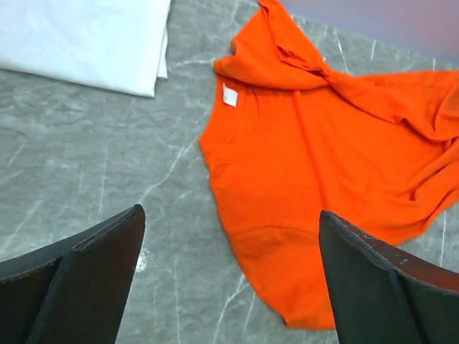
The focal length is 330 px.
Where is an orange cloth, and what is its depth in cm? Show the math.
Position in the image: (380, 150)
Edges: (240, 33), (407, 238)
Span in the image = √((407 - 240)² + (238 - 33)²) = 264 px
True span ≈ 39.8 cm
Distance = focal length · true span / span in the image = 330 · 39.8 / 264 = 49.7 cm
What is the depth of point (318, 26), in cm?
59.1
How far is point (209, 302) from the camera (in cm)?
36.1
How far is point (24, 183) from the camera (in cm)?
34.4
